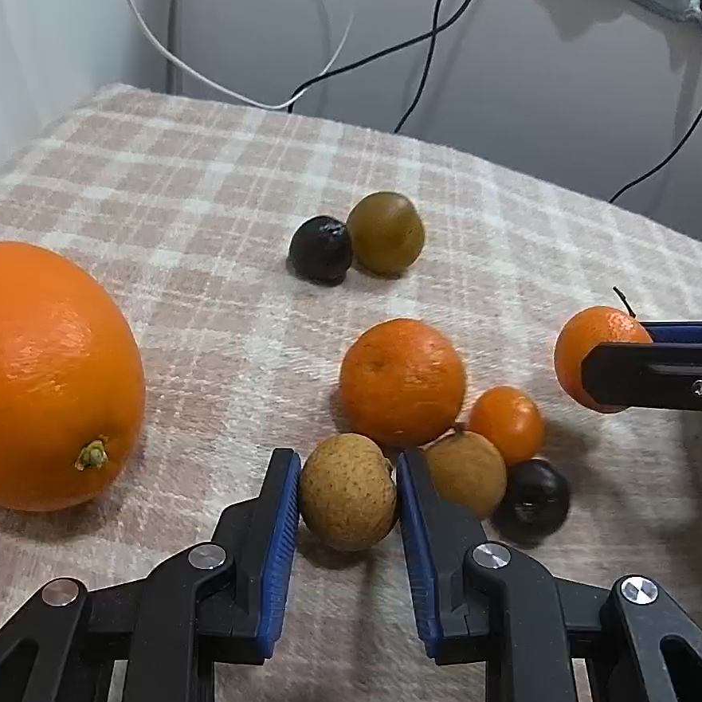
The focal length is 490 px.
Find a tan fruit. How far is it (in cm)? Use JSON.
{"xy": [347, 485], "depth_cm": 10.8}
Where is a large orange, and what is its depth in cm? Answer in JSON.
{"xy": [24, 363], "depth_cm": 8.5}
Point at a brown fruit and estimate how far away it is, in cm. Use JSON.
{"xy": [467, 468], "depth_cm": 13.0}
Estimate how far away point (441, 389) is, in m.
0.139
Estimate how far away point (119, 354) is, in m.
0.106
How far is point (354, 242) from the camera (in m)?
0.203
